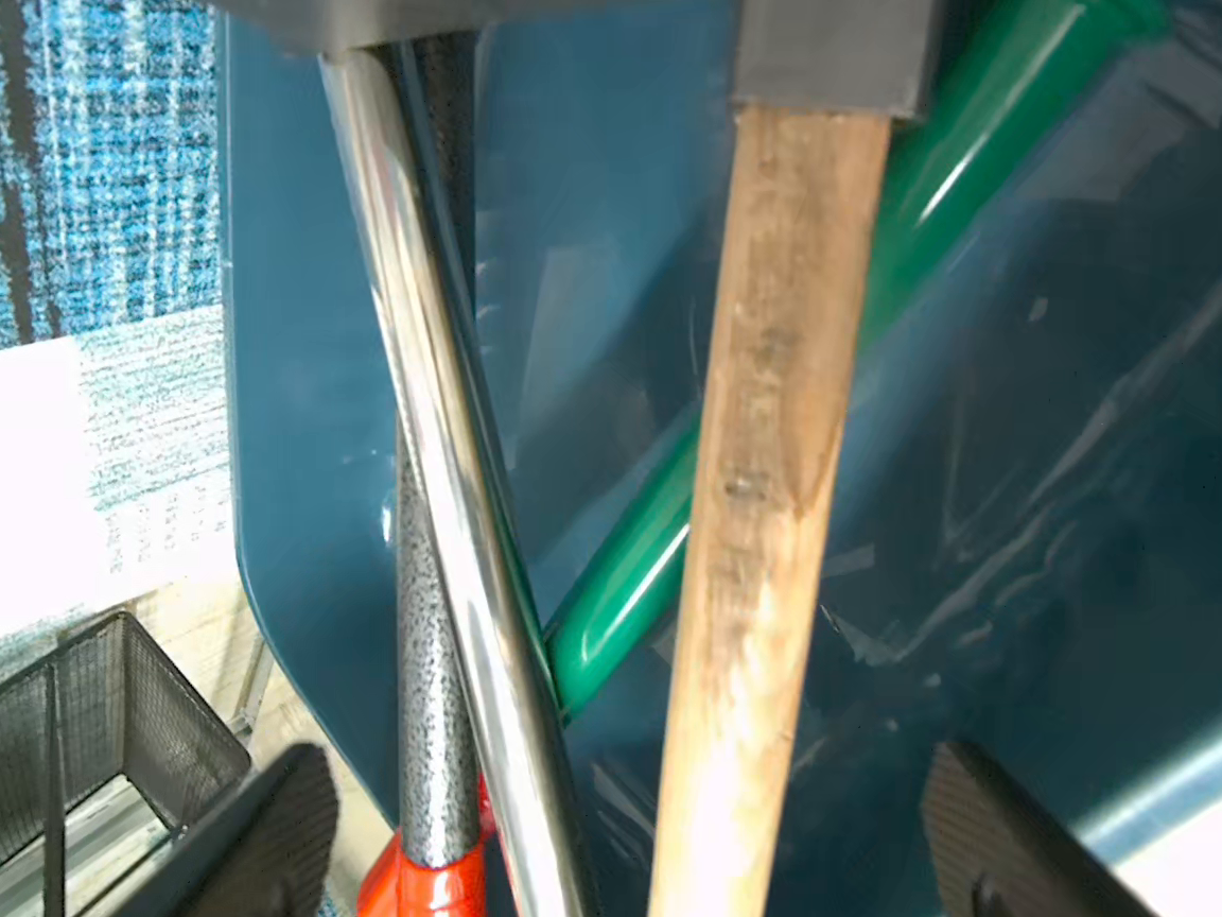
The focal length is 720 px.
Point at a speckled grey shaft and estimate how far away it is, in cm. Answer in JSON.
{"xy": [439, 757], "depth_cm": 19.8}
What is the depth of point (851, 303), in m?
0.12
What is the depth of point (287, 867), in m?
0.09
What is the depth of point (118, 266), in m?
0.26
